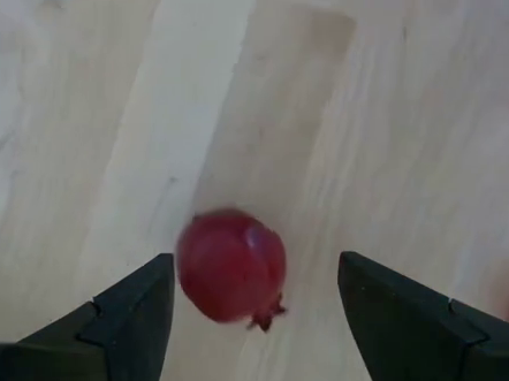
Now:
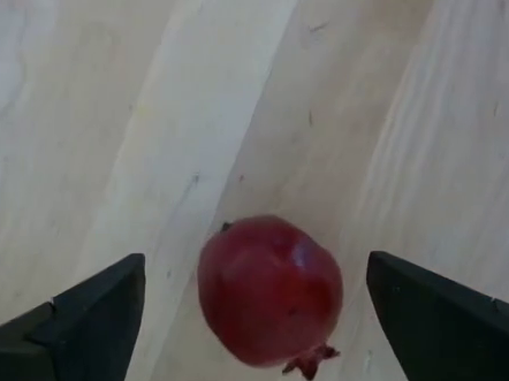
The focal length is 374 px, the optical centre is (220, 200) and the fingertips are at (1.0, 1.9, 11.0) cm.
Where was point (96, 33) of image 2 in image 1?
[84, 64]
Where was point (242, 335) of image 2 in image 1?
[211, 300]
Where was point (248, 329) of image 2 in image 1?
[215, 295]
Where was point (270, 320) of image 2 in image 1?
[232, 287]
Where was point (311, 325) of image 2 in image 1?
[262, 289]
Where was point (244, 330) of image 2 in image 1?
[213, 296]
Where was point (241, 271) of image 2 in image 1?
[210, 252]
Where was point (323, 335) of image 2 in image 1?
[269, 295]
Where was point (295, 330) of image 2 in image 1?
[250, 294]
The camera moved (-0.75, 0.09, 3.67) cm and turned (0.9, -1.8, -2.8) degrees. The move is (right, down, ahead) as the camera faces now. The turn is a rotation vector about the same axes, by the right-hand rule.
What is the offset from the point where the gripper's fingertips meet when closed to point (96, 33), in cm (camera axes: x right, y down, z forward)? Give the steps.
Match in image 1: (84, 64)
Lens distortion: small
Without the rotation = (84, 64) rotated by (-0.9, 1.8, 2.8) degrees = (104, 66)
Shift in y = 66 - 33 = 33 px
Pixels from centre = 66 - 200 = -134 px
Depth = (focal length × move down - pixels from centre × move ahead) / shift = (374 × 0.09 - (-134) × 3.67) / 33 = (33.66 - (-491.78)) / 33 = 525.44 / 33 = 15.9 cm
Right of the camera = (x - centre x) × depth / focal length = (96 - 220) × 15.9 / 374 = -5.3 cm
Down from the camera = (y - centre y) × depth / focal length = (33 - 200) × 15.9 / 374 = -7.1 cm
From the fingertips = (right, down, depth) - fingertips = (-5.3, -7.1, 15.9) - (1.0, 1.9, 11.0) = (-6.3, -9.0, 4.9) cm
Would closing now pinch that exact spot? no
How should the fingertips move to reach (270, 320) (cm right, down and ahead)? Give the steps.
Match in image 1: (232, 287)
Lens distortion: small
Without the rotation = (232, 287) rotated by (-0.9, 1.8, 2.8) degrees = (239, 294)
Shift in x = 239 - 270 = -31 px
Pixels from centre = 239 - 220 = 19 px
Depth = (focal length × move right - pixels from centre × move ahead) / shift = (374 × (-0.75) - 19 × 3.67) / (-31) = (-280.5 - 69.73) / (-31) = -350.23 / (-31) = 11.3 cm
Right of the camera = (x - centre x) × depth / focal length = (270 - 220) × 11.3 / 374 = 1.5 cm
Down from the camera = (y - centre y) × depth / focal length = (320 - 200) × 11.3 / 374 = 3.6 cm
From the fingertips = (right, down, depth) - fingertips = (1.5, 3.6, 11.3) - (1.0, 1.9, 11.0) = (0.5, 1.7, 0.3) cm
Would closing now pinch that exact spot? maybe
